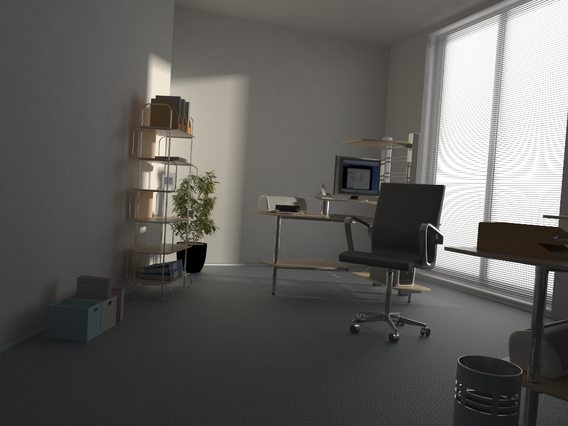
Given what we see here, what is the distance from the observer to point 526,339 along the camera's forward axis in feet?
6.24

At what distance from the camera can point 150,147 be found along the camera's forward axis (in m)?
4.29

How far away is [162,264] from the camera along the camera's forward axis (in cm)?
424

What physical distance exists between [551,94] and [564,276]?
1.66 metres

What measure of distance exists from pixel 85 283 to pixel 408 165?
3069 mm

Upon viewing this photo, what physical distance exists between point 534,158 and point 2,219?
424 centimetres

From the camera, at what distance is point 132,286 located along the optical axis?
427cm

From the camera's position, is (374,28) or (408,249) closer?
(408,249)

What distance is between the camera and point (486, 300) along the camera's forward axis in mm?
4744

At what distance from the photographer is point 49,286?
301 cm

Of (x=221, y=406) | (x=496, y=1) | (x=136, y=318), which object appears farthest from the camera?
(x=496, y=1)

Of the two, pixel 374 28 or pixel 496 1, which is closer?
pixel 496 1

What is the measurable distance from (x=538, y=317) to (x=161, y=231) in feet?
11.2

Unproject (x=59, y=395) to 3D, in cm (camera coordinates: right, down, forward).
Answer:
(-96, 78, 210)

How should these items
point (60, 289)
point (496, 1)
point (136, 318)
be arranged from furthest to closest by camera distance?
point (496, 1)
point (136, 318)
point (60, 289)

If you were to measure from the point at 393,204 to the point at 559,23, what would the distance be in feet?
7.72

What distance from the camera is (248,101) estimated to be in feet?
19.7

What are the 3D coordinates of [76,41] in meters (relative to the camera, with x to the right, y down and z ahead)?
(-1.32, -1.09, 3.14)

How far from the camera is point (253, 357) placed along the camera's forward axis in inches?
107

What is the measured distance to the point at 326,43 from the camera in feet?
20.8

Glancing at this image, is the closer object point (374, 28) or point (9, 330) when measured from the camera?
point (9, 330)

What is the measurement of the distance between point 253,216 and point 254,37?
85.8 inches

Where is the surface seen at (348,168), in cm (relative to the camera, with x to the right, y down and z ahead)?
(62, -43, 474)
